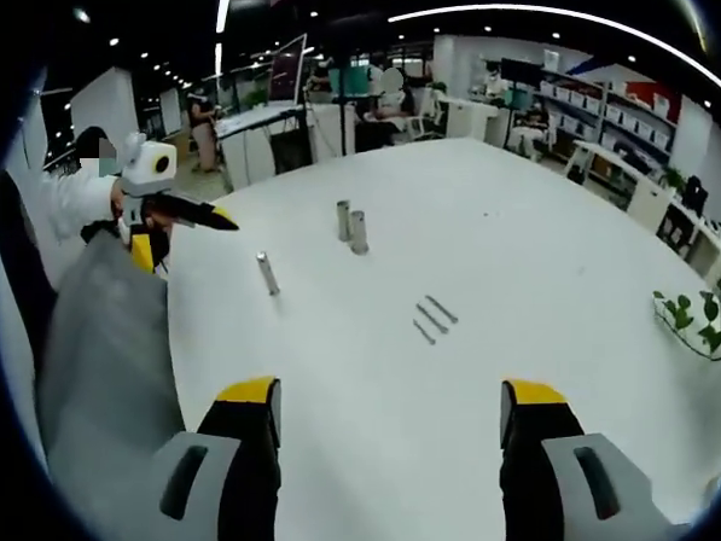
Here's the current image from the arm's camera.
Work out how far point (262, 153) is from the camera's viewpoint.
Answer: 1.86 meters
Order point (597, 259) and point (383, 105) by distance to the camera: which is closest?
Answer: point (597, 259)
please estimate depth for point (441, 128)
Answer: 3.01 meters
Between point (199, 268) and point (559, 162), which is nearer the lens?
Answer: point (199, 268)
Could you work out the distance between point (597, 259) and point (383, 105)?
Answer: 2.36 meters
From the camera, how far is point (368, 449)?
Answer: 0.19 meters
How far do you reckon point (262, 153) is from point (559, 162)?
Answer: 4.49 meters
